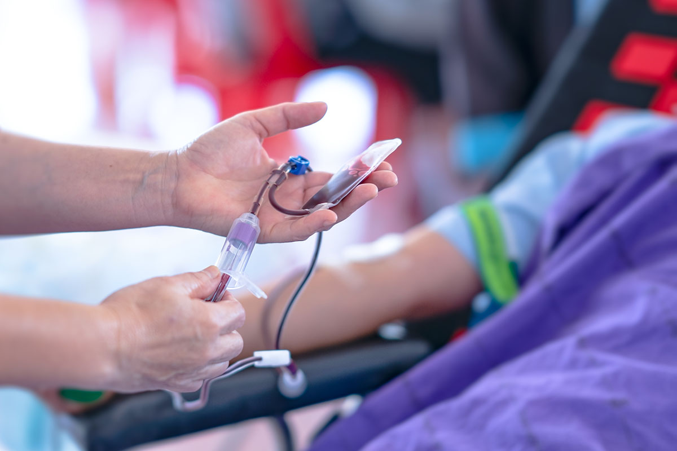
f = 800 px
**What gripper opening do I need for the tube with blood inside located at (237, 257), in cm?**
2.4 cm

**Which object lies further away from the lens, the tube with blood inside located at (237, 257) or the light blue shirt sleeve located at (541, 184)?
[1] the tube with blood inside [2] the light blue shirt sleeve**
2

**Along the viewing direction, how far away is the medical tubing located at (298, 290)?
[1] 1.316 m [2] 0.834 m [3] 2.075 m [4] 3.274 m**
2

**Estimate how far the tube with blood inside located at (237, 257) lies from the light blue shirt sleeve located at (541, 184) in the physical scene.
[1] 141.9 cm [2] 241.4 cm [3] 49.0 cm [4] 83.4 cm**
3

